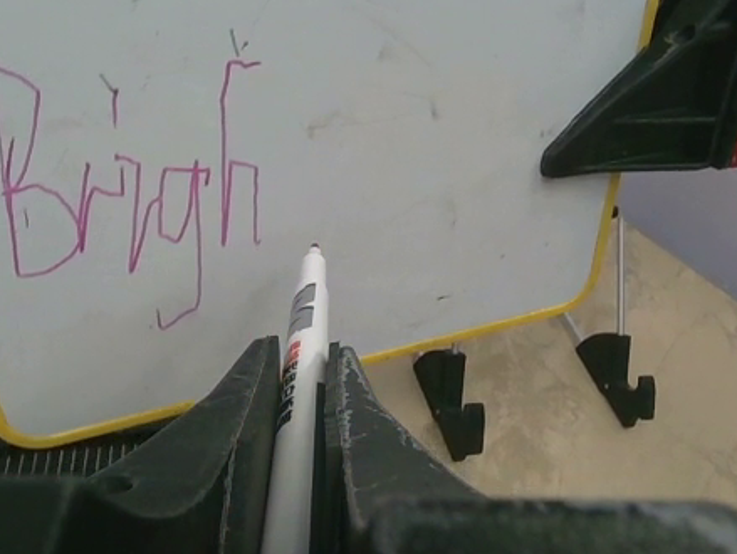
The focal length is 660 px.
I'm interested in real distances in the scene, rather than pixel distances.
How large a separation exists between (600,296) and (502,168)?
1.050 feet

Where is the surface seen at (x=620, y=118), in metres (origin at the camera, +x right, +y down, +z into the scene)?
(0.112, -0.071, 0.293)

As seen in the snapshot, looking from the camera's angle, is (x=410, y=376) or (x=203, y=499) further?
(x=410, y=376)

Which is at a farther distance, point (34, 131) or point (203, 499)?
point (34, 131)

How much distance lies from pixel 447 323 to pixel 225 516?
0.26 m

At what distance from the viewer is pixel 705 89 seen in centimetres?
29.3

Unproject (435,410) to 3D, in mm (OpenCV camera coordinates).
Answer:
(42, 85, 423)

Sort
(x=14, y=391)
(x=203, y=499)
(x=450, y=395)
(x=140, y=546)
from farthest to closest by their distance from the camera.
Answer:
(x=450, y=395) → (x=14, y=391) → (x=203, y=499) → (x=140, y=546)

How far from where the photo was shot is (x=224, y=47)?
220 millimetres

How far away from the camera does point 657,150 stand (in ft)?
1.00

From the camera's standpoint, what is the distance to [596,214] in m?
0.33

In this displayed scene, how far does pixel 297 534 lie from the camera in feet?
0.30

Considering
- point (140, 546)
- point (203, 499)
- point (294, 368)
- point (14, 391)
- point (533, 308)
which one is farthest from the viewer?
point (533, 308)

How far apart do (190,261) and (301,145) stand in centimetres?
6.2

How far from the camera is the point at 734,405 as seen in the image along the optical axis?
1.782 ft

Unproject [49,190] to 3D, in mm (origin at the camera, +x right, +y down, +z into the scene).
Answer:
(-110, -30, 219)

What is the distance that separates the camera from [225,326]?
275 mm

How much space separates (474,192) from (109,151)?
15.4 centimetres

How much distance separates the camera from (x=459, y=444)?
0.40 metres

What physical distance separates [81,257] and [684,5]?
0.27 meters

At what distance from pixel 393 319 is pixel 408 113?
0.10m

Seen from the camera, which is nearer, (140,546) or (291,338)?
(140,546)

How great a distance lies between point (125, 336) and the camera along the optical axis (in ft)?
0.84
